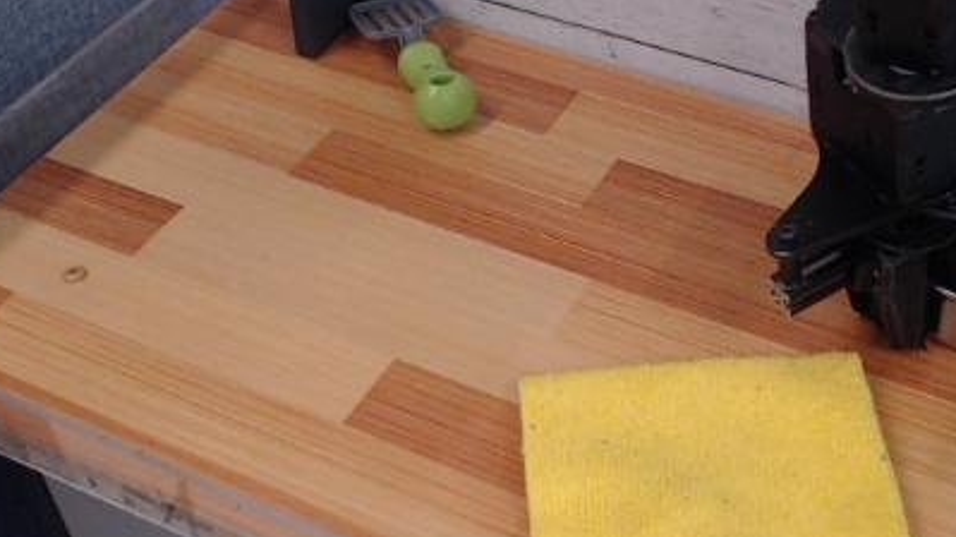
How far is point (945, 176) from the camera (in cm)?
41.4
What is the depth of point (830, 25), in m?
0.406
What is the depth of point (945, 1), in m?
0.359
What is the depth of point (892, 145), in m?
0.402
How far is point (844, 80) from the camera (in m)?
0.409
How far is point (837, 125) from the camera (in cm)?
42.8
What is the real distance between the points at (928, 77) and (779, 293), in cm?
8.4
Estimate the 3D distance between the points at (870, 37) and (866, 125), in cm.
3.4
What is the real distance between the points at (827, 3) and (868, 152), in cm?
4.4
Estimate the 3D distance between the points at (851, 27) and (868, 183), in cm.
4.7
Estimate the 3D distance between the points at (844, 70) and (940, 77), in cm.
3.4
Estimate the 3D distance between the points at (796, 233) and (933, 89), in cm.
6.0
